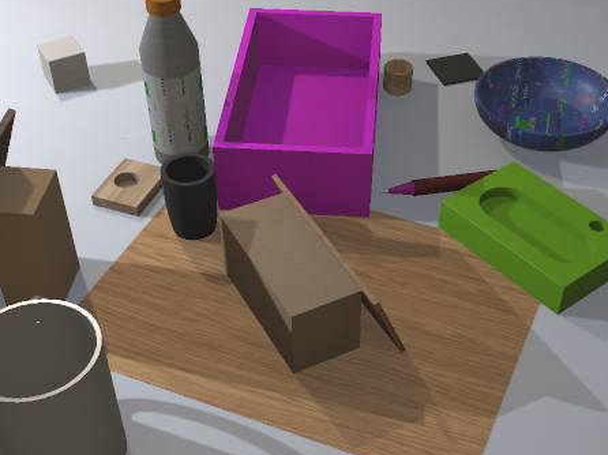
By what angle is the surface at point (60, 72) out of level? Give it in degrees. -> 90
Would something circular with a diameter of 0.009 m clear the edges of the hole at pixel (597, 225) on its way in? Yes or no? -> yes
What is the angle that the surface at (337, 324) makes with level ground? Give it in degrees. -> 90
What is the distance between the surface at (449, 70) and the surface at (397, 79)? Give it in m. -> 0.077
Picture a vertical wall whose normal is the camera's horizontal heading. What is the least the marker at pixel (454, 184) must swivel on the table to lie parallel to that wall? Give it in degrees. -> 10
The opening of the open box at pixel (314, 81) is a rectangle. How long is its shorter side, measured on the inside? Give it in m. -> 0.120
